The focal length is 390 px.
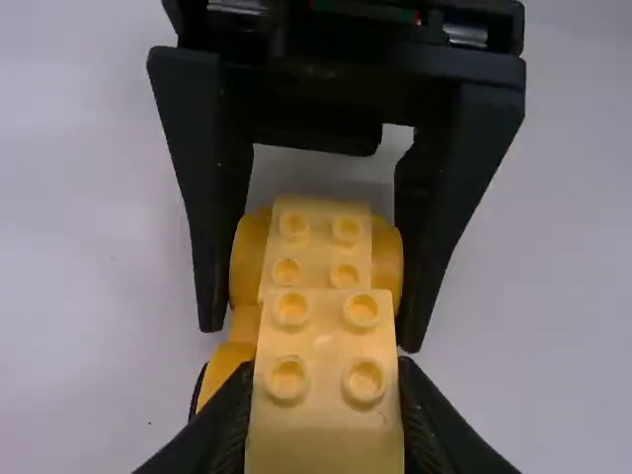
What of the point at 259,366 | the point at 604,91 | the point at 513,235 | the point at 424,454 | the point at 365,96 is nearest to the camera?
the point at 424,454

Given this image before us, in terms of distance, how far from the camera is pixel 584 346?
0.149 m

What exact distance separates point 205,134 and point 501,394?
130mm

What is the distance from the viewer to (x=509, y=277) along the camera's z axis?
162 millimetres

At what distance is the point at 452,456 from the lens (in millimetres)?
54

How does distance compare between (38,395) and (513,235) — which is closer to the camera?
(38,395)

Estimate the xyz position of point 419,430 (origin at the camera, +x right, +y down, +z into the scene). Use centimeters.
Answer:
(1.7, 3.3, 6.8)

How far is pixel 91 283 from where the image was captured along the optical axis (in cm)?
14.6

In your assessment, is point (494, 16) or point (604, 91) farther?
point (604, 91)

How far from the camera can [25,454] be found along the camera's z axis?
0.381 ft

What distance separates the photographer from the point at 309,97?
11.8 cm

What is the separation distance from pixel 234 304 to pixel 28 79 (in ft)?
0.607

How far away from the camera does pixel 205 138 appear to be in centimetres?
10.2

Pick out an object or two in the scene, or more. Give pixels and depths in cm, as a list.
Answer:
- raised block (326,434): 8.0 cm

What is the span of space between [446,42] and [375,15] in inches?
0.88

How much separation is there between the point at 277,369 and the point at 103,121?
0.170 metres

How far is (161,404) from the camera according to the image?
126mm

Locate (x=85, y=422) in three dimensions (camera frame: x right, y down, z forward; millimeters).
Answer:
(-76, 58, 122)
